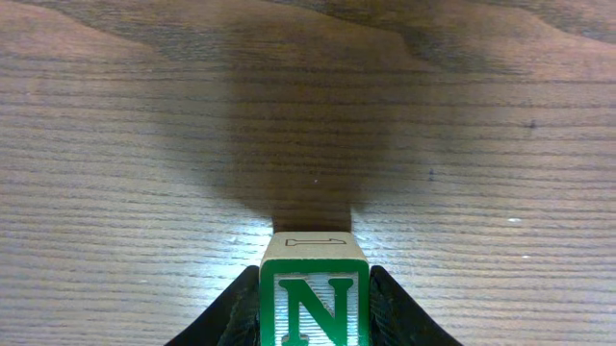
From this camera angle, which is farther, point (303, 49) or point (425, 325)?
point (303, 49)

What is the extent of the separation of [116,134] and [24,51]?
36 millimetres

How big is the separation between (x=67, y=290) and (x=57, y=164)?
0.169 ft

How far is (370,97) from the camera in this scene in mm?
105

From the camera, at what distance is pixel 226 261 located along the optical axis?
0.395ft

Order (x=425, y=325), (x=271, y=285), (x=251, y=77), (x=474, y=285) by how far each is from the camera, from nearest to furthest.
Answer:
(x=425, y=325) < (x=271, y=285) < (x=251, y=77) < (x=474, y=285)

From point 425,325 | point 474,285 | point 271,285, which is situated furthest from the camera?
point 474,285

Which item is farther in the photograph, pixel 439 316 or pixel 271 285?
pixel 439 316

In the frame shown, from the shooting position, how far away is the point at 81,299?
123 millimetres

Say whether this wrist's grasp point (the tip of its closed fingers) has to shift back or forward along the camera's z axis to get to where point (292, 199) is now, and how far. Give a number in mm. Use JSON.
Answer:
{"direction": "forward", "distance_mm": 19}

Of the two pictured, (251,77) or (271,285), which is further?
(251,77)

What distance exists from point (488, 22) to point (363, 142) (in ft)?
0.181

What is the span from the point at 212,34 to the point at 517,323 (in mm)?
164

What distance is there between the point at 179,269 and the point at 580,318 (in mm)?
168

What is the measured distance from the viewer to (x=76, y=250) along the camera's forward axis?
0.117m

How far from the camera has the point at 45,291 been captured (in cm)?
12.2

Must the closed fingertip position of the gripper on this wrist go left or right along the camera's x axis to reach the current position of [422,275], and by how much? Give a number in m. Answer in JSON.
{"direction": "right", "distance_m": 0.045}

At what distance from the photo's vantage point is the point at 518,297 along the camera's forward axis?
12.8cm

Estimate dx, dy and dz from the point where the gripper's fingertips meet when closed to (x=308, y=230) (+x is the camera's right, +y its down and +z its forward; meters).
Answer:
(0.000, -0.012, 0.022)

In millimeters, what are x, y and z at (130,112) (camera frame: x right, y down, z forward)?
(-61, -20, 105)

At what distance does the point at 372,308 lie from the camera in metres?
0.081

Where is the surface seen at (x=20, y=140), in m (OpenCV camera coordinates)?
(-0.099, -0.011, 0.106)

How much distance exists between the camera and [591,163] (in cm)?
11.3

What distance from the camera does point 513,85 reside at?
4.14 inches

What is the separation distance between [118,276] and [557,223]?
0.172 meters

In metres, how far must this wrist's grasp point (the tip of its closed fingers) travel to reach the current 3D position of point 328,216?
0.029

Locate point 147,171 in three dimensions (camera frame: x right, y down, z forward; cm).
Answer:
(-5.8, -0.1, 11.0)
